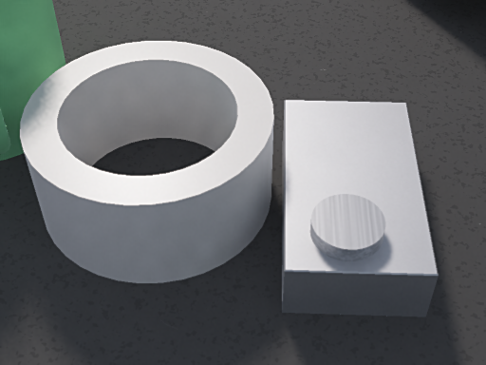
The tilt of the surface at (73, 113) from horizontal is 90 deg.
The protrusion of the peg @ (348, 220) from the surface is 7 millimeters.
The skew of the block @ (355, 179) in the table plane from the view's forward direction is 3 deg.
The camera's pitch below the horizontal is 45 deg.
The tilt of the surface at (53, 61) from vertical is 0 deg.
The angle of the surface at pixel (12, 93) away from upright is 0 deg.
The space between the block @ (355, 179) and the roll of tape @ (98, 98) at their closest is 5 millimeters.
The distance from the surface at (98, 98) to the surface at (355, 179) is 123 millimeters.
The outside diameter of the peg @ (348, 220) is 29 millimeters.
